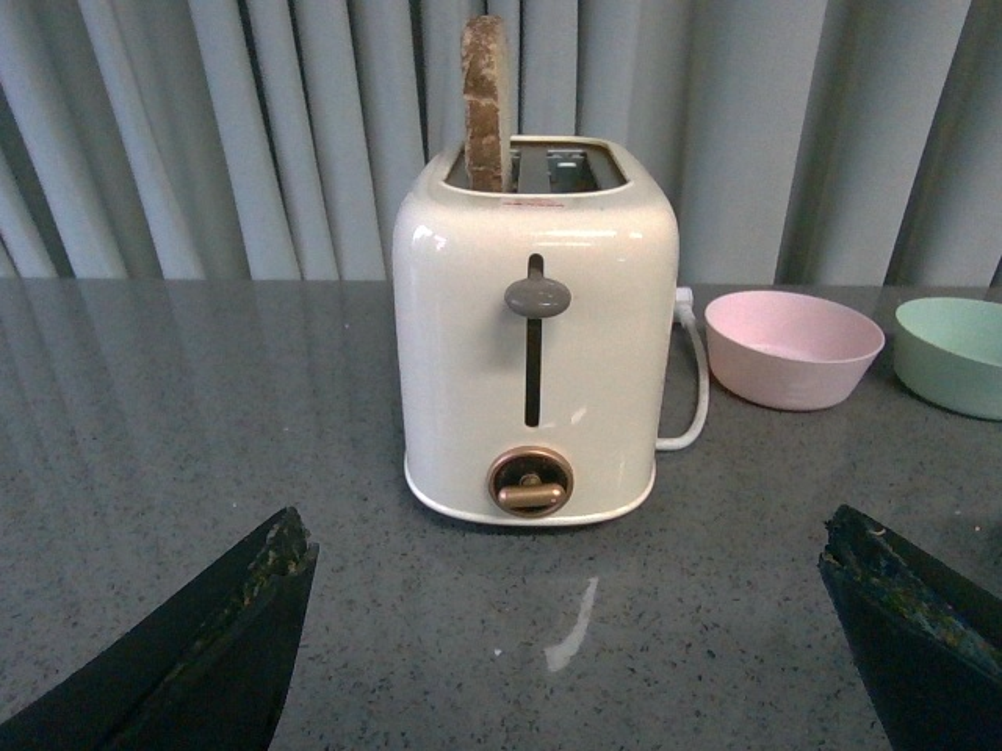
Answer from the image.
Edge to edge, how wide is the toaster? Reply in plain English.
The real width of the toaster is roughly 11.9 centimeters.

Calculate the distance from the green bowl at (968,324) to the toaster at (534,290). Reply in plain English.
The 3D distance between the green bowl at (968,324) and the toaster at (534,290) comes to 42.4 centimeters.

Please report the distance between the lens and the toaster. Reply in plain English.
The estimated depth of the toaster from the camera is 22.4 centimeters.

